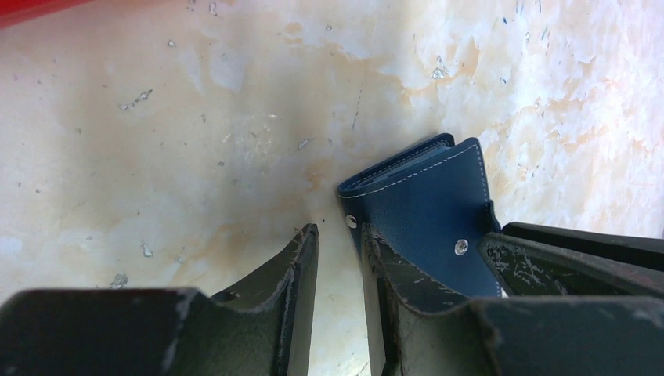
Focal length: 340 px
The estimated depth of the spot at pixel column 19, row 110 from the camera is 95 millimetres.
The range from the camera to the spot at pixel column 44, row 52 is 96 millimetres.
In this image, the depth of the spot at pixel column 592, row 131 is roughly 282 millimetres.
